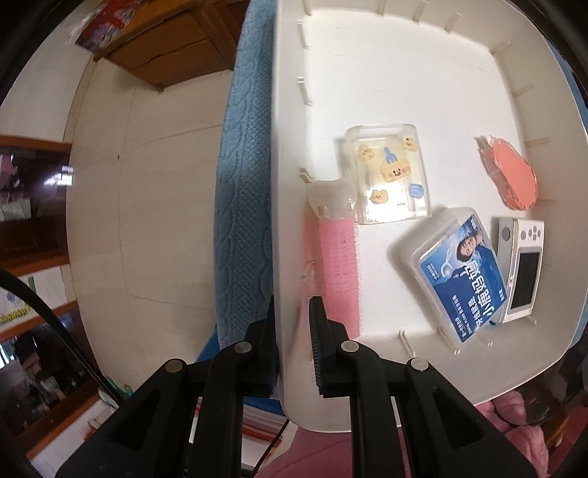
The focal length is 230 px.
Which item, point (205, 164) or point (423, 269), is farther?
point (205, 164)

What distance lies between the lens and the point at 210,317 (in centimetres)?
101.9

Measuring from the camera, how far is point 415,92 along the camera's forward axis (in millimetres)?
151

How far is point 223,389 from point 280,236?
6.2 centimetres

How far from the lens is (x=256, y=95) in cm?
16.8

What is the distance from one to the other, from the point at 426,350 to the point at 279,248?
16.8 cm

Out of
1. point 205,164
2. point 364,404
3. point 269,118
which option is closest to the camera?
point 364,404

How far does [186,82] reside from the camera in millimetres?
882

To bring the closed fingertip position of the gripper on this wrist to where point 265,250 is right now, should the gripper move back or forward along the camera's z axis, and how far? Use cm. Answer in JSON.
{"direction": "forward", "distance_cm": 5.5}

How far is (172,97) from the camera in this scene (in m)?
0.900

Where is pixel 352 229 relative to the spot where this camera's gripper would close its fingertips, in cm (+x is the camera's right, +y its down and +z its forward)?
(3.8, -4.6, 1.6)

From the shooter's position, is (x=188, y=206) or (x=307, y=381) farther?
(x=188, y=206)

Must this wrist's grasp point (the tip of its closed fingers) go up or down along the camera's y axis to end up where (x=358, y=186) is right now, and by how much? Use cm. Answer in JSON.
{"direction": "up", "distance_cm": 7.3}

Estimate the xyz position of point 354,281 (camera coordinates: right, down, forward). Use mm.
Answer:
(41, 25, 152)

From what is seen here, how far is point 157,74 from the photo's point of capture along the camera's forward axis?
73.5 centimetres

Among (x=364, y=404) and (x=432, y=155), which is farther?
(x=432, y=155)

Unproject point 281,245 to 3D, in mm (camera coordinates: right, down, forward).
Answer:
(-6, 0, 94)

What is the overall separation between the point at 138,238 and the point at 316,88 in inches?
48.29

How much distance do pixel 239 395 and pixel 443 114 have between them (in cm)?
24.7

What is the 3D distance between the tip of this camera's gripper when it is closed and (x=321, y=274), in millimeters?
33

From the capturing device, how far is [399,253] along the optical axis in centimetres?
17.3

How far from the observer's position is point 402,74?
5.96 inches

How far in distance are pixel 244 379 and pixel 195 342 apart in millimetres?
1215

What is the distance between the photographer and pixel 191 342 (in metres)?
1.060

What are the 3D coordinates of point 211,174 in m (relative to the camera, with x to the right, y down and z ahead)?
(-0.376, -0.317, 0.927)

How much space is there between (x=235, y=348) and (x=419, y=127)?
0.208 m

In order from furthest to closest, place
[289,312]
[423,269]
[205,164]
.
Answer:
1. [205,164]
2. [423,269]
3. [289,312]
